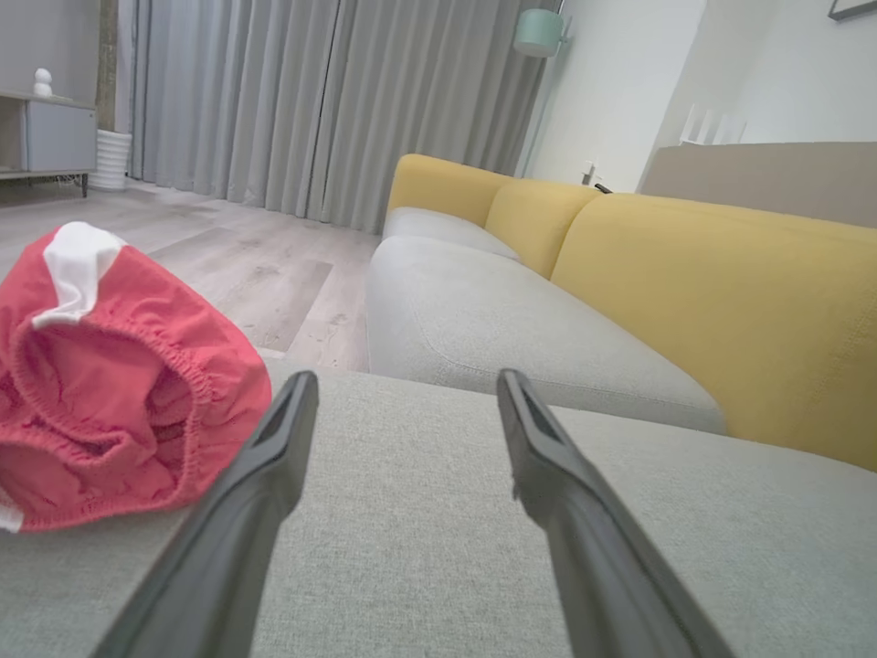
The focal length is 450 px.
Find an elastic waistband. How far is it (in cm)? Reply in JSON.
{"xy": [181, 360], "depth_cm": 22.7}
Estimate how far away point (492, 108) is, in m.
3.42
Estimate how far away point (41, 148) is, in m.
2.05
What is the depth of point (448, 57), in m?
3.28
